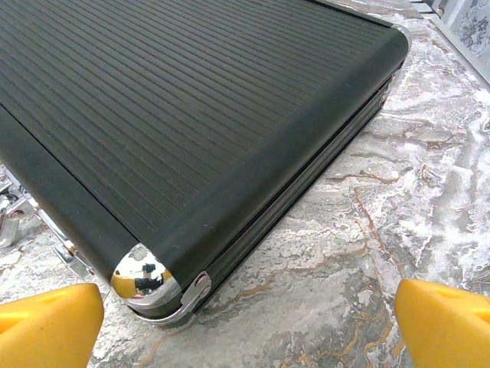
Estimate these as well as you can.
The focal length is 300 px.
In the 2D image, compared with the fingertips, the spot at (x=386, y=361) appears lower.
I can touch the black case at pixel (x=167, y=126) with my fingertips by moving 3.3 cm to the left, 4.1 cm up and 5.2 cm forward.
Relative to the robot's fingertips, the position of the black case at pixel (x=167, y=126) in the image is higher.
